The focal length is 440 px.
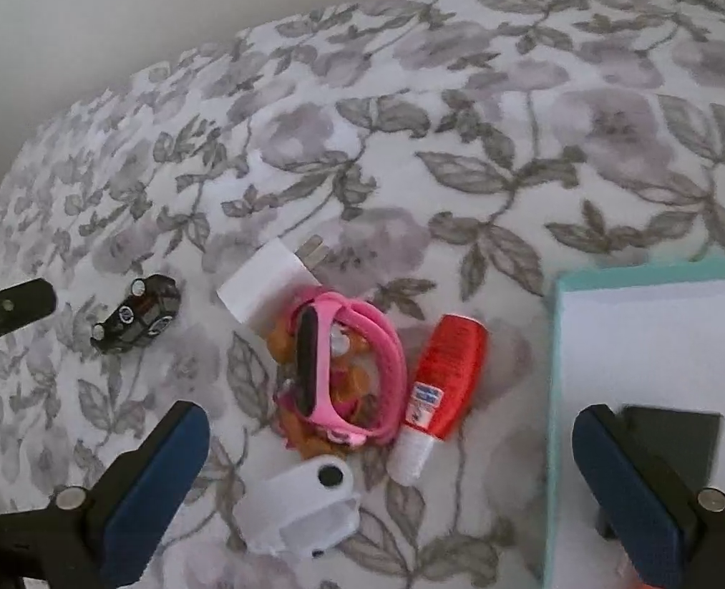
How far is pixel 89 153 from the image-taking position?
45.2 cm

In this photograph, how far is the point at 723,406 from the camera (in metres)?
0.138

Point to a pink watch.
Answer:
[341, 366]

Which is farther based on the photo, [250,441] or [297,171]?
[297,171]

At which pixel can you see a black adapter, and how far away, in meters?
(673, 438), 0.121 meters

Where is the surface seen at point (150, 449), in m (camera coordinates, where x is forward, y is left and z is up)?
(0.084, 0.046, -0.034)

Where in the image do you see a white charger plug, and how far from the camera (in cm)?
(265,277), 20.7 cm

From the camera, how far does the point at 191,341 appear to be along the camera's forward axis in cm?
26.0

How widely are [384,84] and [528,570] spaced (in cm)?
30.9

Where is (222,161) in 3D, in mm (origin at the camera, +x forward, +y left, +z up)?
(324, 111, 103)

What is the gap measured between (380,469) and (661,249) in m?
0.171

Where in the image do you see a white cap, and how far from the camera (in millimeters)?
(414, 458), 171 millimeters

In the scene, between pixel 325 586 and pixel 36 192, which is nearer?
pixel 325 586

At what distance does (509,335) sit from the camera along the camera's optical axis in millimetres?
192

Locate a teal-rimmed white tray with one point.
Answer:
(555,345)

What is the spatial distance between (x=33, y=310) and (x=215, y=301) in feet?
0.387

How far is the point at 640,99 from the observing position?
201 mm

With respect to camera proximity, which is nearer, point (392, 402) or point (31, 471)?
point (392, 402)

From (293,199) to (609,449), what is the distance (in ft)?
0.777

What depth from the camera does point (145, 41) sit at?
489 millimetres

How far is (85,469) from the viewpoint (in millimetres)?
252

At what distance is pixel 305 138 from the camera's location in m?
0.285
